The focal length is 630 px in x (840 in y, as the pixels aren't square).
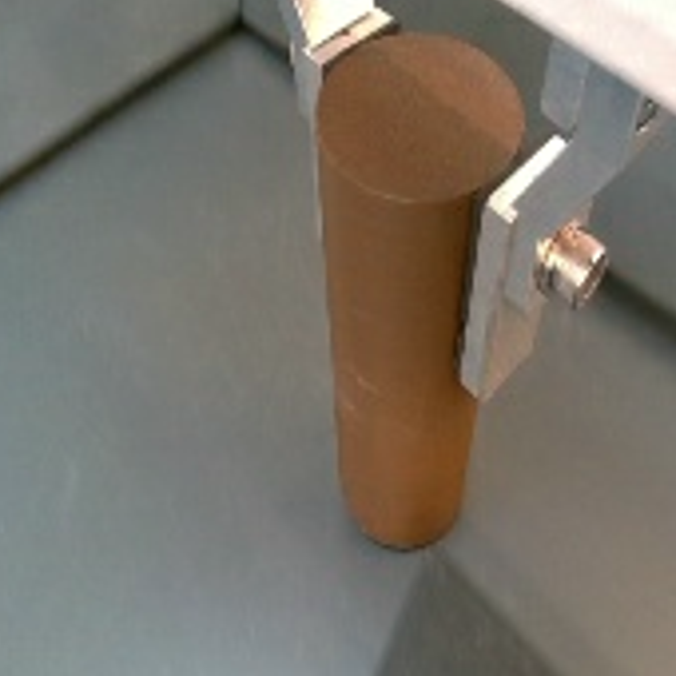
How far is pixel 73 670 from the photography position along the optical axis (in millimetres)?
179

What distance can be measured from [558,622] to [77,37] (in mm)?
290

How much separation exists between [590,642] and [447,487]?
0.052 m

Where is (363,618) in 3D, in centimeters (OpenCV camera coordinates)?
(0.8, 6.2, 17.8)

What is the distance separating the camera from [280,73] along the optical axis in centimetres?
33.5

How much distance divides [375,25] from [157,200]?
17.4 cm

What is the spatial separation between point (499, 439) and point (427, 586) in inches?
2.81

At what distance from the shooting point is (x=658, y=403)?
0.206 meters

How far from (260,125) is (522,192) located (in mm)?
225

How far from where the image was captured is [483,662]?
0.136 m

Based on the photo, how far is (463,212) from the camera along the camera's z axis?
0.115 m

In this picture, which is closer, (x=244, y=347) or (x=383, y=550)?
(x=383, y=550)

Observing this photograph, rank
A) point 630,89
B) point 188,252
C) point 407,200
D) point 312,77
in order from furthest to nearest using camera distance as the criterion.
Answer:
point 188,252
point 312,77
point 407,200
point 630,89

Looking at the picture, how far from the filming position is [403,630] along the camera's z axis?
149 millimetres

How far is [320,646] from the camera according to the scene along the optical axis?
17.5 centimetres

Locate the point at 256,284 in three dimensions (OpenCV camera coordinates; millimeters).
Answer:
(-32, -16, 255)

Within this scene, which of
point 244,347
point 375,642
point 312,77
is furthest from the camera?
point 244,347

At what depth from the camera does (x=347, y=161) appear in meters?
0.120

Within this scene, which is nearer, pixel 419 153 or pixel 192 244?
pixel 419 153

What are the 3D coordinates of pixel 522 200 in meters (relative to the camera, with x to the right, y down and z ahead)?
(0.032, -0.018, 0.106)

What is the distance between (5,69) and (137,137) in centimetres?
5.9

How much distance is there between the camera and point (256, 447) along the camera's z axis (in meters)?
0.214

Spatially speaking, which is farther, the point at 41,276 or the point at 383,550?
the point at 41,276
